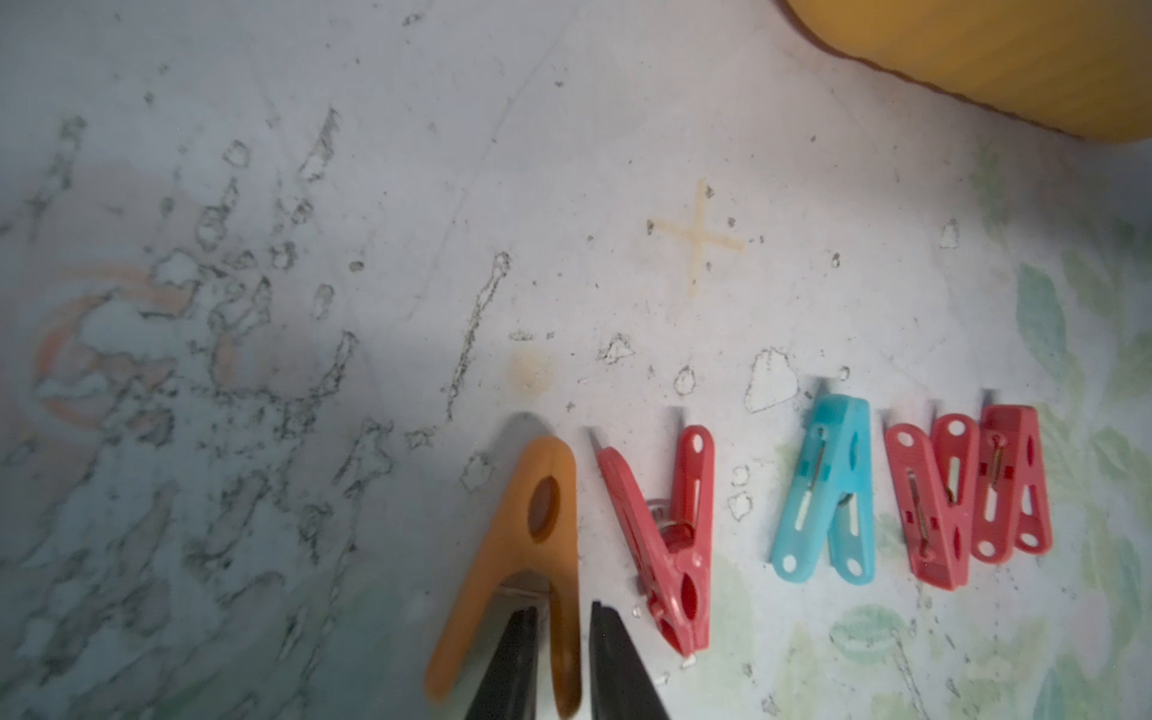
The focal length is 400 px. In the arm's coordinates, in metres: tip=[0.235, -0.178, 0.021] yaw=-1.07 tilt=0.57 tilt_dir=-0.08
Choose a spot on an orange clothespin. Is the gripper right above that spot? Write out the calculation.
Orange clothespin: pixel (518, 548)
Going straight down, the gripper lands at: (563, 613)
Offset right in the image ≈ -0.010 m
Offset up in the image ≈ 0.015 m
Image right, in the arm's axes = (cos(yaw), sin(yaw)) = (cos(-1.07), sin(-1.07)) = (0.480, -0.877)
Image up, in the arm's axes = (-sin(yaw), cos(yaw)) = (0.877, 0.480)
Move = offset right * image right + offset up * image up = -0.010 * (0.480, -0.877) + 0.015 * (0.877, 0.480) = (0.008, 0.016) m
New position = tip + move = (0.235, -0.178) + (0.008, 0.016) = (0.243, -0.162) m
Length of the move = sqrt(0.008^2 + 0.016^2) = 0.018 m
Lined up (within 0.02 m)? 0.018 < 0.02, so yes
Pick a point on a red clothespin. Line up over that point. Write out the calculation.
Red clothespin: pixel (1014, 521)
Going straight down, the gripper lands at: (563, 613)
Offset right in the image ≈ 0.174 m
Offset up in the image ≈ 0.003 m
Image right, in the arm's axes = (cos(yaw), sin(yaw)) = (cos(-1.07), sin(-1.07)) = (0.480, -0.877)
Image up, in the arm's axes = (-sin(yaw), cos(yaw)) = (0.877, 0.480)
Move = offset right * image right + offset up * image up = 0.174 * (0.480, -0.877) + 0.003 * (0.877, 0.480) = (0.086, -0.151) m
New position = tip + move = (0.235, -0.178) + (0.086, -0.151) = (0.321, -0.329) m
Length of the move = sqrt(0.086^2 + (-0.151)^2) = 0.174 m
Lined up before moving (within 0.02 m)? 0.174 >= 0.02, so no
